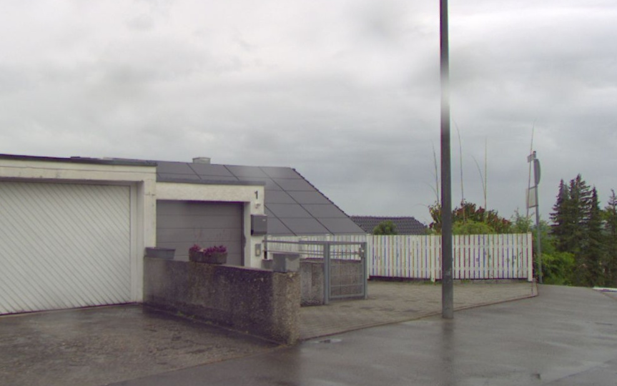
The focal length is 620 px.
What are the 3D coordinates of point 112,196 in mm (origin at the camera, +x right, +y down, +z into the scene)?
(-3345, 54, 10197)

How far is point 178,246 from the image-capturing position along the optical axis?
471 inches

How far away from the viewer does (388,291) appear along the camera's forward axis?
12.8 m

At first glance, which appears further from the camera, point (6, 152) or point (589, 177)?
point (589, 177)

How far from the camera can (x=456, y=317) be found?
928cm

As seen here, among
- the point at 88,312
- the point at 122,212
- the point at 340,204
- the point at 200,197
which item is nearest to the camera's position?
the point at 88,312

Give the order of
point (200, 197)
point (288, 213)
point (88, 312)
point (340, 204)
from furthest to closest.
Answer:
point (340, 204)
point (288, 213)
point (200, 197)
point (88, 312)

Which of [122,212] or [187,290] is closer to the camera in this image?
[187,290]

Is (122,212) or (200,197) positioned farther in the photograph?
(200,197)

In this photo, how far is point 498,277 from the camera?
15.2 metres

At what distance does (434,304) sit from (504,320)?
1634mm

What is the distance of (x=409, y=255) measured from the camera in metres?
15.5

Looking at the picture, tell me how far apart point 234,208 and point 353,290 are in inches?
114

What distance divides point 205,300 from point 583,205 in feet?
247

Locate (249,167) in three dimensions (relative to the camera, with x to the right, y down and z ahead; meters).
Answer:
(-2.41, -1.00, 24.83)

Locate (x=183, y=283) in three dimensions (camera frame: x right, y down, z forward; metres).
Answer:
(-1.92, 1.34, 9.35)

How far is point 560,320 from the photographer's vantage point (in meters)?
9.15

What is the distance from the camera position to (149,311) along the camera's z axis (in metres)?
10.0

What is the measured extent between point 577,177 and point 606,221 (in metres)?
5.96

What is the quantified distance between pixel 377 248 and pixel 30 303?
9.18 meters

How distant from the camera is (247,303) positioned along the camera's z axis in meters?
8.04

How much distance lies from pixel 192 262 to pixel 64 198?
2.43 metres

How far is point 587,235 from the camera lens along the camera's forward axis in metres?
79.7
